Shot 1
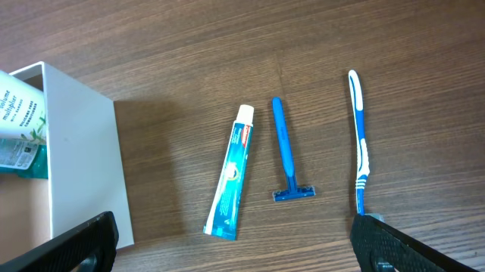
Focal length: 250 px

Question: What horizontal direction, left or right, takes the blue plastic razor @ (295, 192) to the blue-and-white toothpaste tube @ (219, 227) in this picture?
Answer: left

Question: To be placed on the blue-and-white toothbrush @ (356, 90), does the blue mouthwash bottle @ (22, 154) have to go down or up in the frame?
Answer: up

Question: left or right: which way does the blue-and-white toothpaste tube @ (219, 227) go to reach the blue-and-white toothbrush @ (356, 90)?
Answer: right

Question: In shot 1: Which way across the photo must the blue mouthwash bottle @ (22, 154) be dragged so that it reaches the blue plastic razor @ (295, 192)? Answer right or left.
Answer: right

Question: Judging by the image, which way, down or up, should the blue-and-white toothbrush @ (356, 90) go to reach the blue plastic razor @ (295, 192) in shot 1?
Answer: down

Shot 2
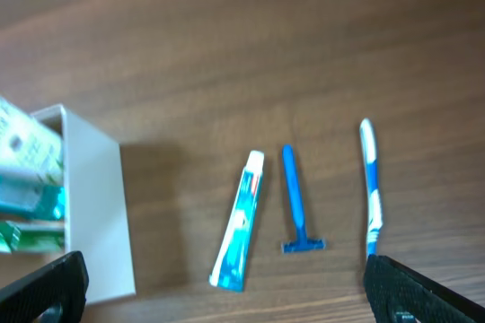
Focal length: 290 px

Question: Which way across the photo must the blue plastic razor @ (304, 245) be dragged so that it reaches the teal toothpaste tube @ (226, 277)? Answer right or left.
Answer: left

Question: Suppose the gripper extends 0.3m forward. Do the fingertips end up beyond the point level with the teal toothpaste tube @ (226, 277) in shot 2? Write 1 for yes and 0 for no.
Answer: 1

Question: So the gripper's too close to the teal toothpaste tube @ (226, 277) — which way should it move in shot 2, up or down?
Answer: up

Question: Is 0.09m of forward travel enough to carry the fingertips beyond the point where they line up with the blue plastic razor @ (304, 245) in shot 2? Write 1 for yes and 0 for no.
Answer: 0

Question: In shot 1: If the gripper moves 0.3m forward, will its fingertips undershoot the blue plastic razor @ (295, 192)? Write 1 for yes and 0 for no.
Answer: 0

